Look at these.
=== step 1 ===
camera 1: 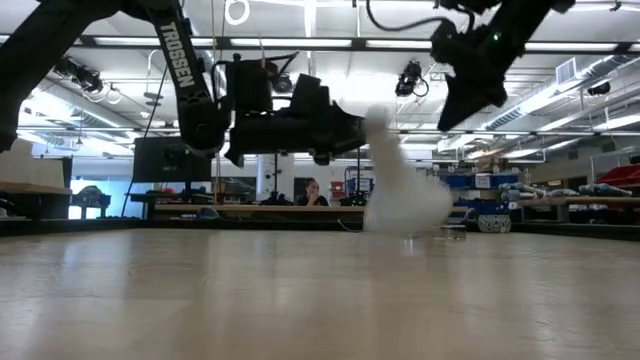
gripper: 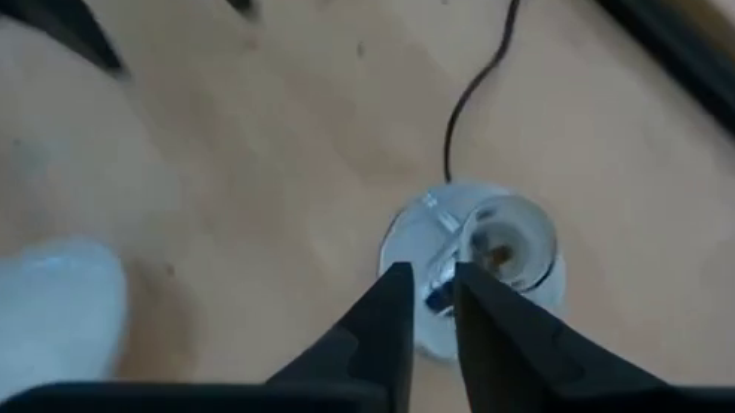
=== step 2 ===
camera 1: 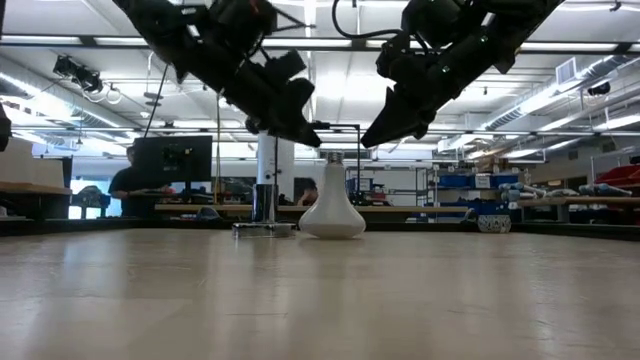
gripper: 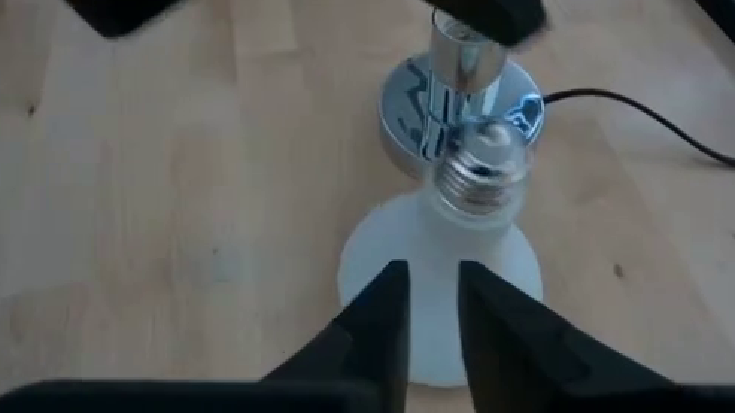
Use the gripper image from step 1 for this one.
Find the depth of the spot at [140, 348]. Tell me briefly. 25.2 centimetres or so.
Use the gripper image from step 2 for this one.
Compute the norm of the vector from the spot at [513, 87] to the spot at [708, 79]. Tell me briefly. They're about 13.5 centimetres apart.
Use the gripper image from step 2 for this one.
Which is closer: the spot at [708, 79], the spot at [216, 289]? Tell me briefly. Should be the spot at [216, 289].
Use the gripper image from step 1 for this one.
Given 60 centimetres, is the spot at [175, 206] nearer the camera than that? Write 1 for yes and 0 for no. 1
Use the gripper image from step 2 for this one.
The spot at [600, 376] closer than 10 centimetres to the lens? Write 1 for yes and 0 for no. 1
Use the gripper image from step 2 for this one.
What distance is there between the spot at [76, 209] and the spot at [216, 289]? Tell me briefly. Straight line: 10.0 centimetres.
